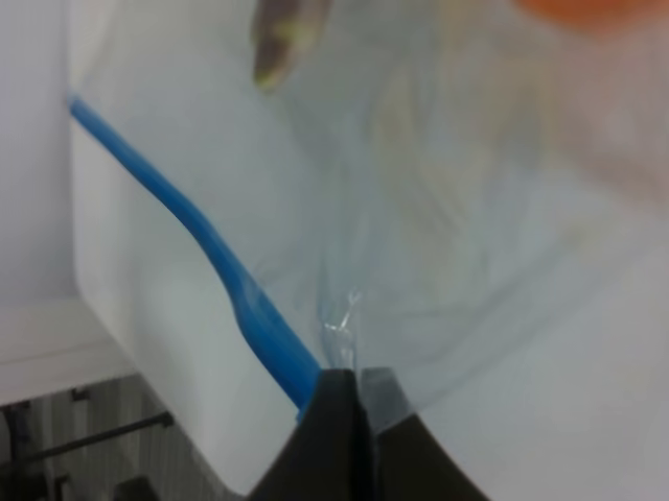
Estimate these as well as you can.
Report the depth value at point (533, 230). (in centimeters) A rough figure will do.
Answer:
26
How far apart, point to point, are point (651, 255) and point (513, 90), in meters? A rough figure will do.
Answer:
0.09
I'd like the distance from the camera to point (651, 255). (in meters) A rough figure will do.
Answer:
0.23
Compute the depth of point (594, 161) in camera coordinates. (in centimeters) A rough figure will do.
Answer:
24
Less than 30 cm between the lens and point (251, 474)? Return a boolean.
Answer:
False
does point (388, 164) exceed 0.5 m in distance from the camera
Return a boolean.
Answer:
False
